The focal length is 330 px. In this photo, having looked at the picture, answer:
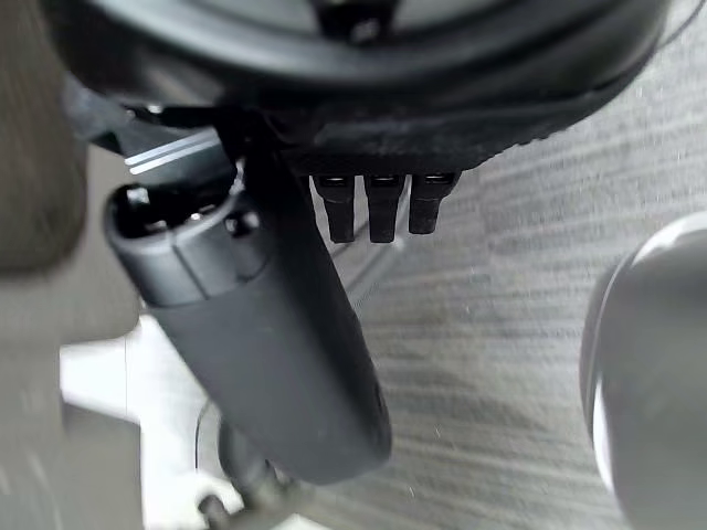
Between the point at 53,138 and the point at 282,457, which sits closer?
the point at 282,457

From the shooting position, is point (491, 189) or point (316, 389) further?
point (491, 189)

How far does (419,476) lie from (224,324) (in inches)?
29.69

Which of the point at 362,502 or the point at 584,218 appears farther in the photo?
the point at 362,502

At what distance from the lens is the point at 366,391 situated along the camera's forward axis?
0.086 meters

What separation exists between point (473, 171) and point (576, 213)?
0.189 m

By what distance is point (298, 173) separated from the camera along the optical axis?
0.089 metres

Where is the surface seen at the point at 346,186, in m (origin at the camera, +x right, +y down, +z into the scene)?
(-0.005, -0.031, 0.122)

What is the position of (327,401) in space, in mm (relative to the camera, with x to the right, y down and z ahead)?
(-7, 30, 77)

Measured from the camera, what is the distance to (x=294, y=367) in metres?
0.069

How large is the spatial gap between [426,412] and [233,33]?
28.36 inches

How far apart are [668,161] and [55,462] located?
0.710 metres

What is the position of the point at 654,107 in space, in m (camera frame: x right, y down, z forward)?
(0.425, -0.233, 0.470)

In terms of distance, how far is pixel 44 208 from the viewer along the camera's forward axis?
14.9cm

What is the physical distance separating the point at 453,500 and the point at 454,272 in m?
0.434

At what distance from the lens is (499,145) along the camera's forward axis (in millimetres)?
64

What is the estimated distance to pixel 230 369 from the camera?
66 mm

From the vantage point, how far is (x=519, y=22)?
0.138 feet

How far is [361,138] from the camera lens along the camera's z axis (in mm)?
60

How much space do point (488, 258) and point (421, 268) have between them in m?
0.137

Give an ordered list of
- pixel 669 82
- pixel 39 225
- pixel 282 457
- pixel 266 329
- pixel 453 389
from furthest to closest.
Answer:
pixel 453 389
pixel 669 82
pixel 39 225
pixel 282 457
pixel 266 329

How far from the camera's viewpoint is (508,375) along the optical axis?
0.579 meters

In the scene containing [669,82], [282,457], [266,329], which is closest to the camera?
[266,329]
